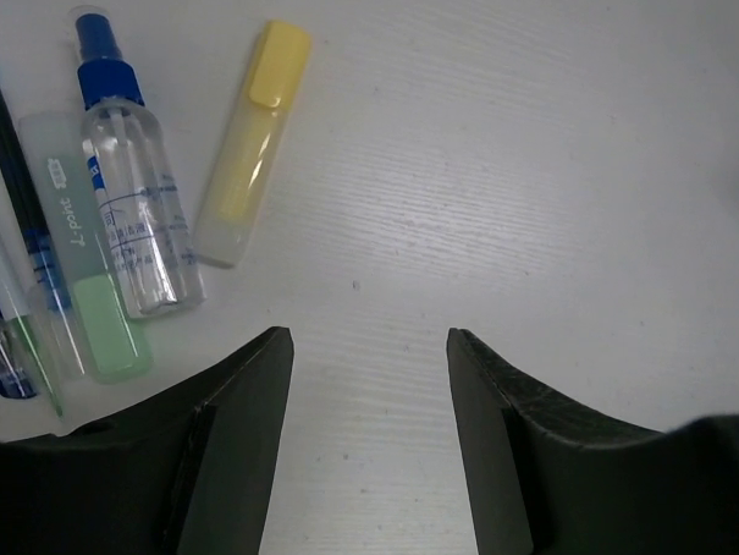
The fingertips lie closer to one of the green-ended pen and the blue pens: the green-ended pen.
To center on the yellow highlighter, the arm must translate left.
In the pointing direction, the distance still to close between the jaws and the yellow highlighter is 10.8 centimetres.
